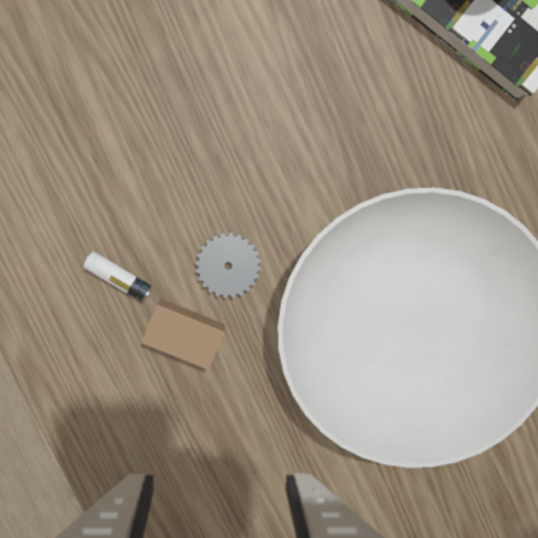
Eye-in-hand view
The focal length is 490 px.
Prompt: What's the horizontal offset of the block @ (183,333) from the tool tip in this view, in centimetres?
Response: left by 2.6 cm

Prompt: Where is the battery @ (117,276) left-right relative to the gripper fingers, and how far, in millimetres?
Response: left by 74 mm

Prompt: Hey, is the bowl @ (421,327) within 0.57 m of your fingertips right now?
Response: yes

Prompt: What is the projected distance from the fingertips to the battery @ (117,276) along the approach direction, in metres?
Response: 0.239 m

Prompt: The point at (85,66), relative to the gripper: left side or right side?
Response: left

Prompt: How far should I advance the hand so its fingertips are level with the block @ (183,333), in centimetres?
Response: 23.0 cm

